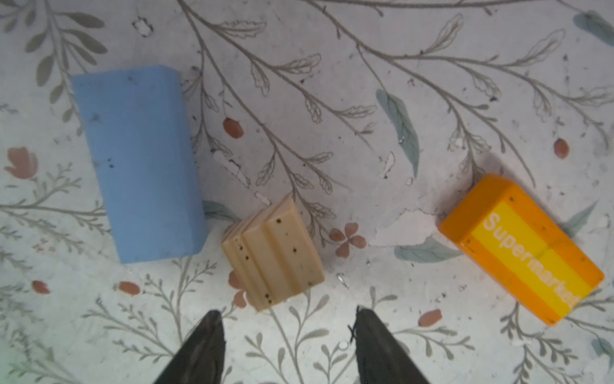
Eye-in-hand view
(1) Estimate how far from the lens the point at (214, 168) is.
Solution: around 10.2 cm
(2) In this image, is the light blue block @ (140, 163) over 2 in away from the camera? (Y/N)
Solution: Y
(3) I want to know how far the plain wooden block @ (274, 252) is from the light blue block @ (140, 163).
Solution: around 5.2 cm
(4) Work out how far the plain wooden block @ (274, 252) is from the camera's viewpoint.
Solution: around 9.8 cm
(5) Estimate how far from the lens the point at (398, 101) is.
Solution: around 10.1 cm
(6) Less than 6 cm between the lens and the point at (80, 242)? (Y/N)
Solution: N
